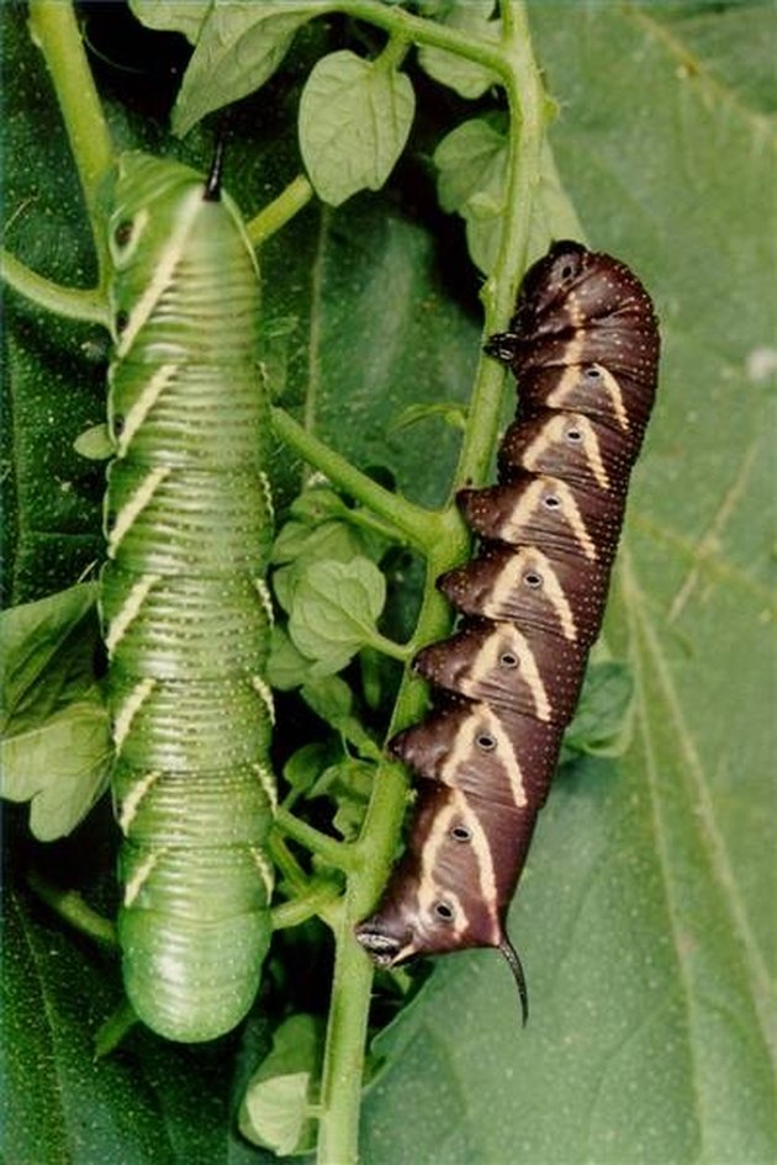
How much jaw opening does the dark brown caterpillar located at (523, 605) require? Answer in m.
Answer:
0.015m
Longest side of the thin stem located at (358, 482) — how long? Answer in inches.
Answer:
0.7in
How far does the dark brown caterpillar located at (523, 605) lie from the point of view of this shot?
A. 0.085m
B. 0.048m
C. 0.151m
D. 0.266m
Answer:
D
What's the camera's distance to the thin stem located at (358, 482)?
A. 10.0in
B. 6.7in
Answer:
A
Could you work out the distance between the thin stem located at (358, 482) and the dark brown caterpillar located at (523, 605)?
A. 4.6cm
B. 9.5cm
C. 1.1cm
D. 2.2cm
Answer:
D
